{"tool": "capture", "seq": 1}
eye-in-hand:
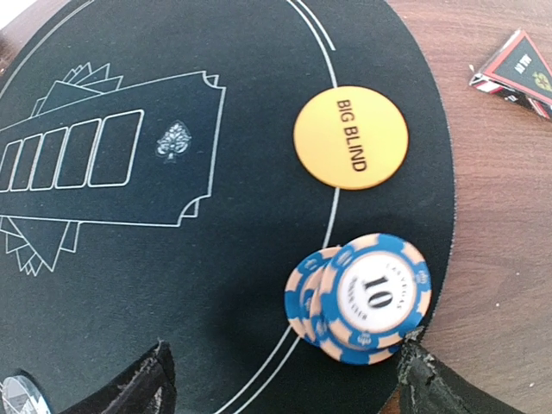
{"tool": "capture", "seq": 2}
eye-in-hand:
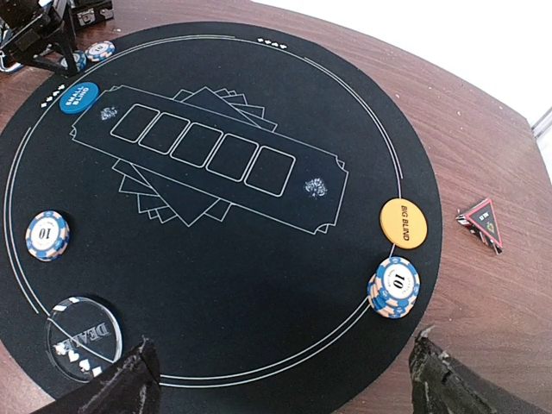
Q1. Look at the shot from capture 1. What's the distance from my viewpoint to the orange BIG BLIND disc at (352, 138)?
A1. 0.118m.

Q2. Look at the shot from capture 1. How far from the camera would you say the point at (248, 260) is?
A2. 0.118m.

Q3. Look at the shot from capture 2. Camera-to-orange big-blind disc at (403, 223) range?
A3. 0.246m.

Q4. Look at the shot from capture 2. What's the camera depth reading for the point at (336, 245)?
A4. 0.228m.

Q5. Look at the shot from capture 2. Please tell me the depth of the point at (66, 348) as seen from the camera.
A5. 0.149m.

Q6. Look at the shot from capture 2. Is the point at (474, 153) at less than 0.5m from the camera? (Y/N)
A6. Y.

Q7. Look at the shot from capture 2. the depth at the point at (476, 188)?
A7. 0.296m.

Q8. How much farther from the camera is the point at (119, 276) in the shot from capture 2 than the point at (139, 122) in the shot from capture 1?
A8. 0.038m.

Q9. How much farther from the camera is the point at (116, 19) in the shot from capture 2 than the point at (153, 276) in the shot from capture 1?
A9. 0.227m.

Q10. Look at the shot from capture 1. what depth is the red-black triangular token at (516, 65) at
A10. 0.107m.

